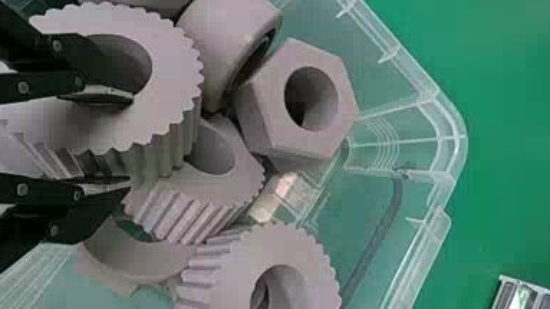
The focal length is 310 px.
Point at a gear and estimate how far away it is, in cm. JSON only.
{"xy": [269, 253], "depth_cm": 20.1}
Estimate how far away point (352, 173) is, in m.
0.329
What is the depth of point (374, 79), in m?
0.259
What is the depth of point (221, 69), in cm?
21.4
